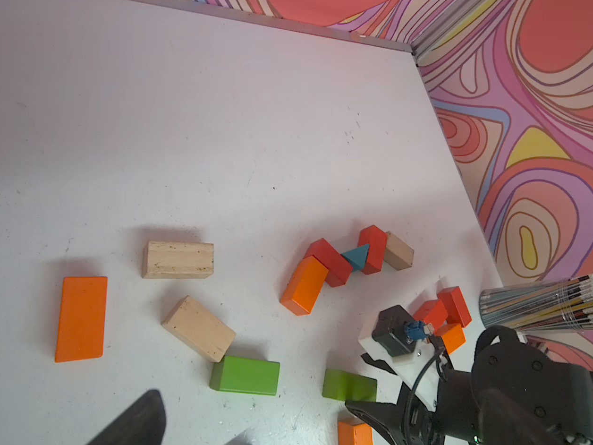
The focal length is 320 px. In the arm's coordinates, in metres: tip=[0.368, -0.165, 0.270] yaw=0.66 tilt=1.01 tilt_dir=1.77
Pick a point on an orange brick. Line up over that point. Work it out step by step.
Orange brick: at (301, 293)
Where the gripper would land: (156, 380)
Offset right in the picture ≈ 0.132 m
Offset up in the picture ≈ 0.084 m
Picture right, in the arm's axes = (cos(yaw), sin(yaw)) = (cos(0.66), sin(0.66)) = (0.790, 0.613)
Picture up, in the arm's axes = (-sin(yaw), cos(yaw)) = (-0.613, 0.790)
Move = offset right * picture right + offset up * picture up = 0.132 * (0.790, 0.613) + 0.084 * (-0.613, 0.790) = (0.053, 0.147) m
Target = tip + move = (0.368, -0.165) + (0.053, 0.147) = (0.421, -0.018) m
Distance to move = sqrt(0.053^2 + 0.147^2) = 0.156 m
Lined up before moving (within 0.02 m)? 0.156 >= 0.02, so no
